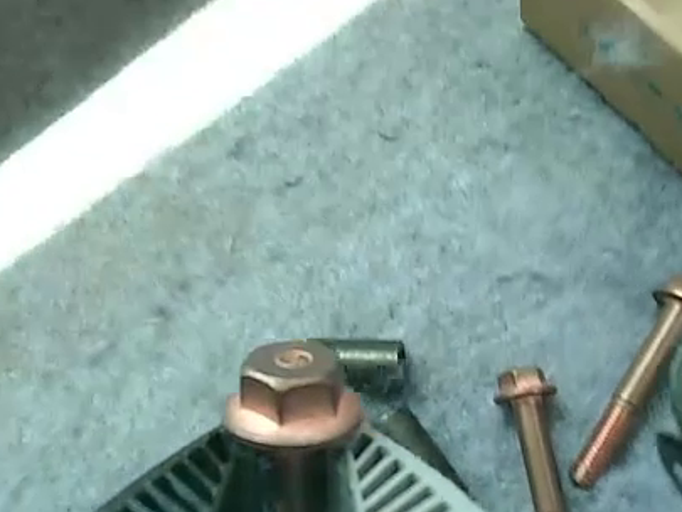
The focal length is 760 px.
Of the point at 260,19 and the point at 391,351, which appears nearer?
the point at 391,351

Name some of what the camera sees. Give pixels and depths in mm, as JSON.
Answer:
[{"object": "copper bolt", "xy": [297, 394], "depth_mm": 105}]

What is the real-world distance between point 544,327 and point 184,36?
0.208 metres

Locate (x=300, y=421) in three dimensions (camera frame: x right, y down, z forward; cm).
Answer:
(-0.6, 2.4, 10.6)

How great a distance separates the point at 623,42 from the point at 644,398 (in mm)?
115

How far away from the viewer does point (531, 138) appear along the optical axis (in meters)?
0.294

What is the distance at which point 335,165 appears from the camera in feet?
1.012

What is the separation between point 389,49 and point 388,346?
13.3 centimetres

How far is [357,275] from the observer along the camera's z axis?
28.8cm

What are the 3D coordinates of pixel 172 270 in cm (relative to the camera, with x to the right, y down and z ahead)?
(-6.9, 0.6, 30.7)

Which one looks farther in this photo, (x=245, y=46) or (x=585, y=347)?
(x=245, y=46)

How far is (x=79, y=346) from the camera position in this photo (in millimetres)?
303

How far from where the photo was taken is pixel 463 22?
32.1cm

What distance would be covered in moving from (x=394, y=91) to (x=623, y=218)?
10.3 centimetres

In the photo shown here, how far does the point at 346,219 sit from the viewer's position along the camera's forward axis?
29.8 centimetres

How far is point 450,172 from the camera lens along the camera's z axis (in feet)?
0.971

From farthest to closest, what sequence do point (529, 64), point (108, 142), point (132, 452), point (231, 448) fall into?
1. point (108, 142)
2. point (529, 64)
3. point (132, 452)
4. point (231, 448)

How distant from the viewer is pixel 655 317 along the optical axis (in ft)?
0.848
